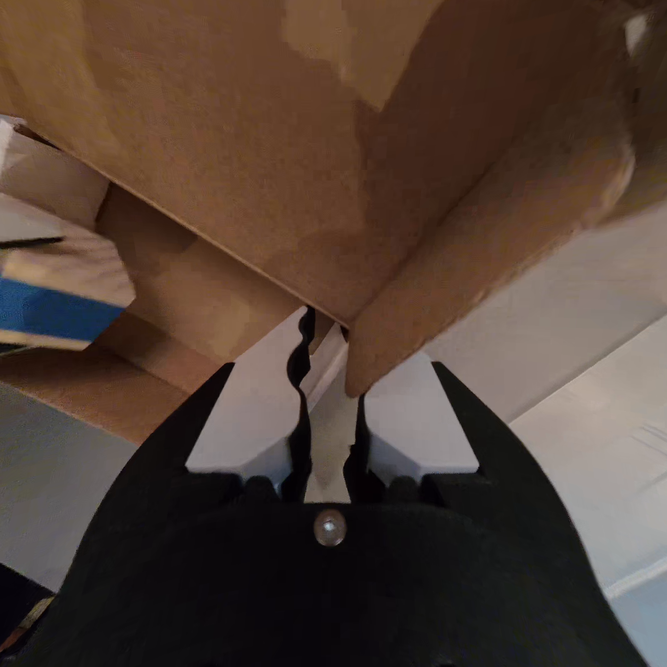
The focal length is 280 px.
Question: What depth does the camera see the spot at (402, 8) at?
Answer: It's 6.6 cm away.

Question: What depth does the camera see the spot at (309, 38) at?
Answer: It's 7.4 cm away.

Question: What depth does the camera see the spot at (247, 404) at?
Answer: It's 7.8 cm away.

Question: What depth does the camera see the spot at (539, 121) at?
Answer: It's 6.9 cm away.

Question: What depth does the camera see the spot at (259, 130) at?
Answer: It's 8.9 cm away.

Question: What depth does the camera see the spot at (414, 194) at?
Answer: It's 8.7 cm away.

